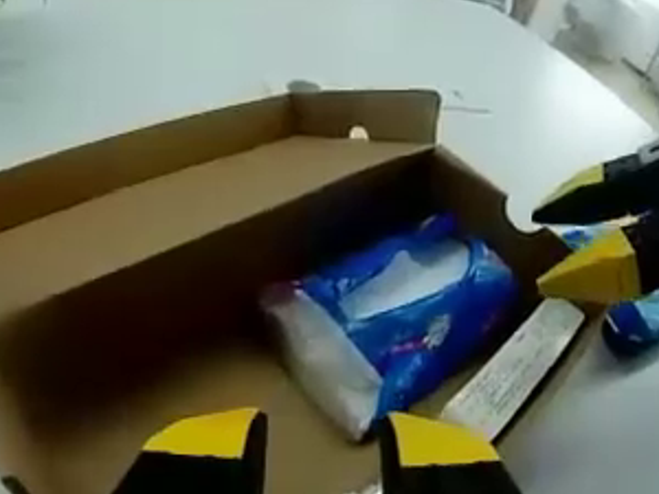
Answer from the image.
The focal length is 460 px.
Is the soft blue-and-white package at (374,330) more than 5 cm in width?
Yes.
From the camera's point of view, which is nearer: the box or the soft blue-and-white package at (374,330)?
The box.
